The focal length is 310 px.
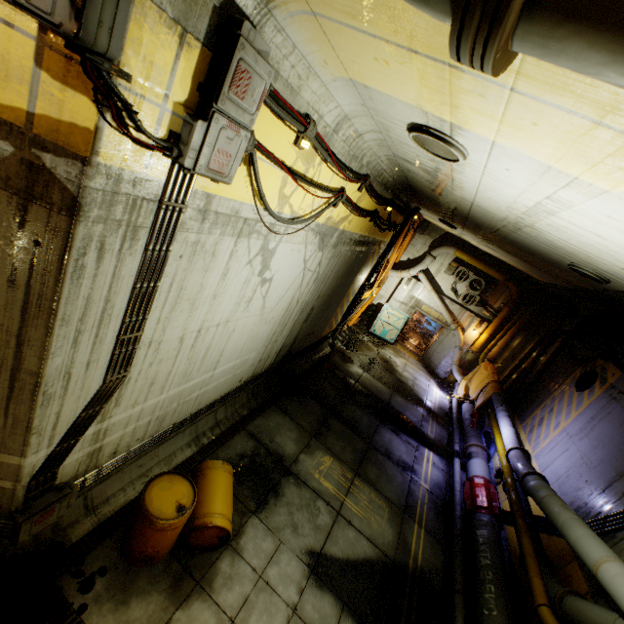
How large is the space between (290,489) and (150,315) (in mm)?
5436

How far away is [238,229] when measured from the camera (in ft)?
13.7

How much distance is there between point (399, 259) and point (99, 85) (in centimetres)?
1802

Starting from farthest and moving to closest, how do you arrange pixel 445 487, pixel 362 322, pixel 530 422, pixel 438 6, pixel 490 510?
pixel 362 322
pixel 530 422
pixel 445 487
pixel 490 510
pixel 438 6

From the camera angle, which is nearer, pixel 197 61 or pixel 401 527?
pixel 197 61

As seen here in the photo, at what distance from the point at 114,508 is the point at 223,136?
19.5 feet

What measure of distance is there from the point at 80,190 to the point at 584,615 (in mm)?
8970

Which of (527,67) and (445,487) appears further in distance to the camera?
(445,487)

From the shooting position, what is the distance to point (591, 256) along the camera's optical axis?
5.45m

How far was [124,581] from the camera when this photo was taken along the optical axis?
4.52 meters

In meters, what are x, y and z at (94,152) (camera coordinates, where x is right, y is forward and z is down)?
(-1.58, 2.27, -1.16)

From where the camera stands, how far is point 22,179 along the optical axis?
89.9 inches

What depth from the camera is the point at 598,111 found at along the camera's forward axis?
1919 millimetres

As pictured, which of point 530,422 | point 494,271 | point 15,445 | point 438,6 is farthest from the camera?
point 494,271

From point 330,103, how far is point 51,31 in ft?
9.97

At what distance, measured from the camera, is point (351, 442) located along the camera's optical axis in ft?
31.3

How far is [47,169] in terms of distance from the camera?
227 cm

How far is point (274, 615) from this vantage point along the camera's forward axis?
5.02 meters

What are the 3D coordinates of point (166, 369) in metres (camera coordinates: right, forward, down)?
(-2.19, 4.70, 0.86)

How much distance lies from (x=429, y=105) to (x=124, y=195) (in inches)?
119

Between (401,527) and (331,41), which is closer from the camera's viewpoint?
(331,41)

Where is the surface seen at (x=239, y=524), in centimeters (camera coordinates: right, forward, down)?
(-139, 595, 405)

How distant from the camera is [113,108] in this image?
2.09 meters
